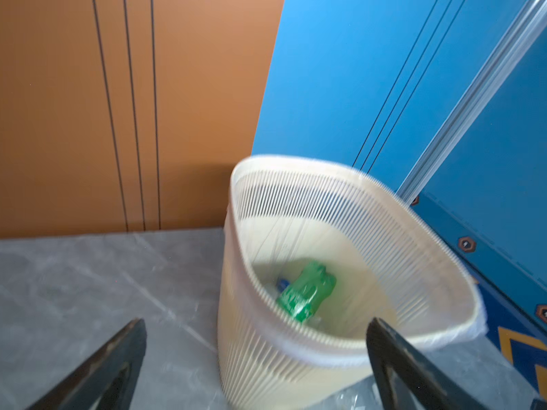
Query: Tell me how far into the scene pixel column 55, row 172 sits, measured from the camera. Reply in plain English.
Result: Its depth is about 15.9 in.
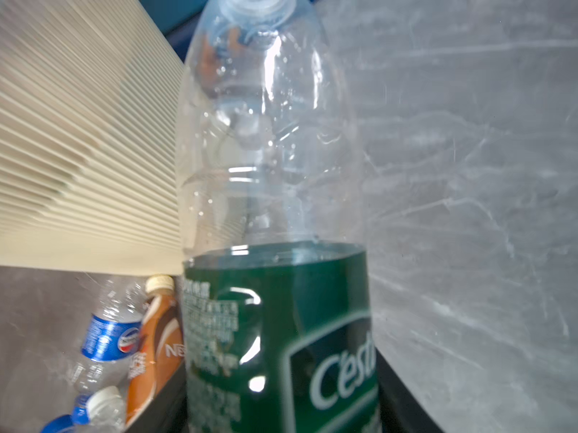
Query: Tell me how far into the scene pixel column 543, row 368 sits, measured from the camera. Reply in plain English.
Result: Its depth is about 7.5 in.
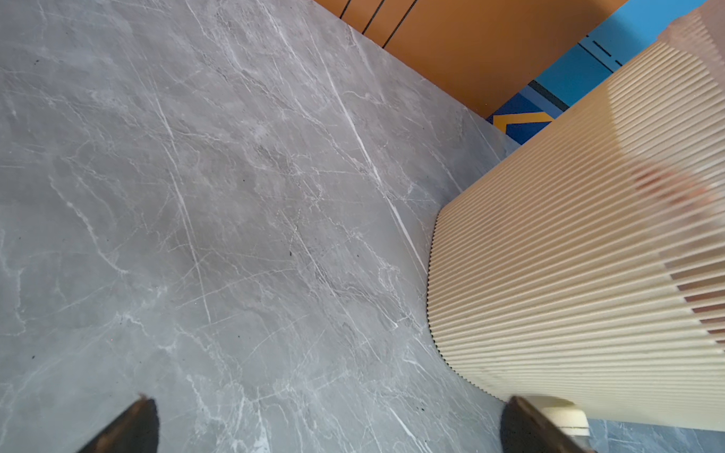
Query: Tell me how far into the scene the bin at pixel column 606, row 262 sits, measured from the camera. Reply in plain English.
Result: Its depth is about 8.7 in.
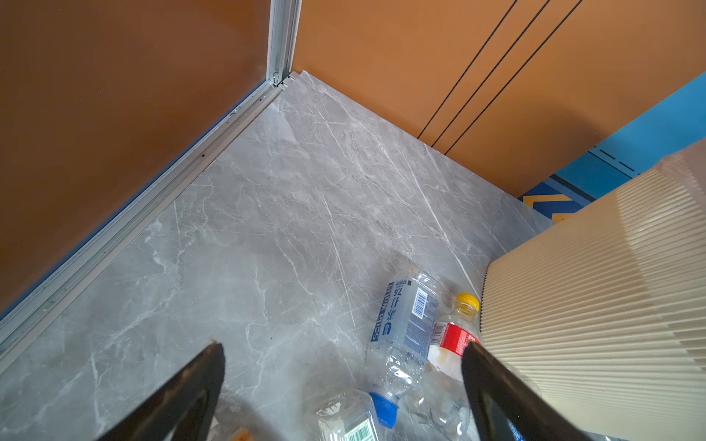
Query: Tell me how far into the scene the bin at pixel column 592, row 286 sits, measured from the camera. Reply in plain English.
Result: Its depth is about 9.9 in.
